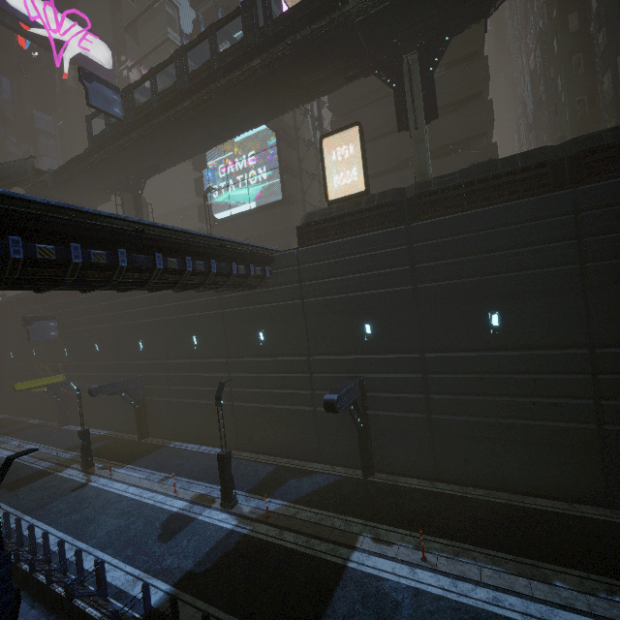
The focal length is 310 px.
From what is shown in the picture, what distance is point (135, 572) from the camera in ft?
36.0

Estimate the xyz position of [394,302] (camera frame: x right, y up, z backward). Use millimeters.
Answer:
(4016, 344, -14688)

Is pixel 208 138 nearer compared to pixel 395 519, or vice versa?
pixel 395 519

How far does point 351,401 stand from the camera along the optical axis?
45.2 feet

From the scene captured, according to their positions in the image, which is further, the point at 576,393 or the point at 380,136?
the point at 380,136

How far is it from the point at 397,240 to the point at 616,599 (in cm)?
1323

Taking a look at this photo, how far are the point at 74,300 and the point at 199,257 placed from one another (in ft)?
73.8

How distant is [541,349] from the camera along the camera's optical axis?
40.9ft

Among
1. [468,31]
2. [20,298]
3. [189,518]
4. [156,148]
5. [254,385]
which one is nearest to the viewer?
[189,518]

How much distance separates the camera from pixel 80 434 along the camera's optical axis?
19578mm

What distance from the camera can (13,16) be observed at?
37469 millimetres

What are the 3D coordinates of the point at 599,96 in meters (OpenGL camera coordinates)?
(19.85, 14.66, -21.28)

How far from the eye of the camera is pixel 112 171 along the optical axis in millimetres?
28703

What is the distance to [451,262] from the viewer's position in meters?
13.4

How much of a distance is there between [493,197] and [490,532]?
509 inches

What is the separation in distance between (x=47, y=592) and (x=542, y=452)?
59.5 ft

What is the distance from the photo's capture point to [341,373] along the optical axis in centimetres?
1641

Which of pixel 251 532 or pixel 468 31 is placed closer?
pixel 251 532

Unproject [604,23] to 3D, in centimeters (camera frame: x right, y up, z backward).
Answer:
(1838, 1783, -1931)

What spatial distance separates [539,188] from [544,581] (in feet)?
44.0

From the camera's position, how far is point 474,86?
2230 centimetres

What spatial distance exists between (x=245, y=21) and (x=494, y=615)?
93.9 feet

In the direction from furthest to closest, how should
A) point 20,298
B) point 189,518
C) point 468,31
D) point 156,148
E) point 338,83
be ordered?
1. point 20,298
2. point 156,148
3. point 468,31
4. point 338,83
5. point 189,518
